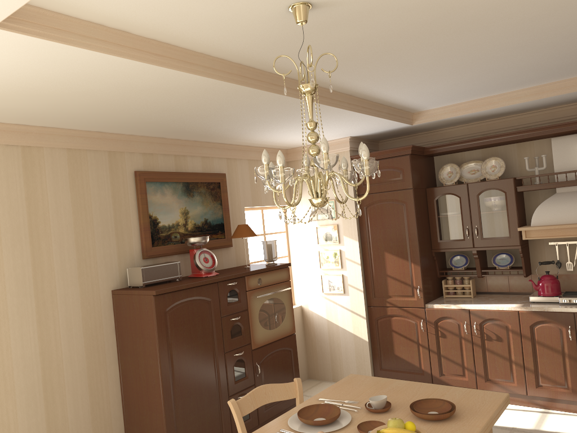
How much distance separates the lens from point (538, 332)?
160 inches

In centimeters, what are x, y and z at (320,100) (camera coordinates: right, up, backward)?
(22, 79, -340)

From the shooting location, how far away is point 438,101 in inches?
164

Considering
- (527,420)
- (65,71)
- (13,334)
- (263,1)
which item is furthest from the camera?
(527,420)

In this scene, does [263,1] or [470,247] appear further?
[470,247]

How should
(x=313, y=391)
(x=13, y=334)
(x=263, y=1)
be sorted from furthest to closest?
(x=313, y=391) → (x=13, y=334) → (x=263, y=1)

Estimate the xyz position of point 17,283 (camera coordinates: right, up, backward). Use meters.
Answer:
(-1.70, -0.42, -3.12)

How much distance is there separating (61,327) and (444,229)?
3.41m

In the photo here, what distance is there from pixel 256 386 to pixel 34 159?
238cm

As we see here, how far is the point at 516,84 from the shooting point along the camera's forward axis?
12.6 ft

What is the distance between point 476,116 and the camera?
4.49 m

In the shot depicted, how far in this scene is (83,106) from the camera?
289 centimetres

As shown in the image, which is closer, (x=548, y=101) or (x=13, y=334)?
(x=13, y=334)

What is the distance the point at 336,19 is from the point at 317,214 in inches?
35.7

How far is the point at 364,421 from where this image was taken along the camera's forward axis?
7.51 ft

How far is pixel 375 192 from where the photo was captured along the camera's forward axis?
4878 millimetres

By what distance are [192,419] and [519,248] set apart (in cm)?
306

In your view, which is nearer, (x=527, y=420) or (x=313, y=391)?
(x=527, y=420)

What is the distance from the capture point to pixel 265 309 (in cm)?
423

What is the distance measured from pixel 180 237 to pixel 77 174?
0.99 meters

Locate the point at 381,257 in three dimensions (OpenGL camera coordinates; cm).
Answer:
(90, -40, -488)

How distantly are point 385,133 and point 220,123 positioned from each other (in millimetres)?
1936

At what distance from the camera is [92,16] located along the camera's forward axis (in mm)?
1977
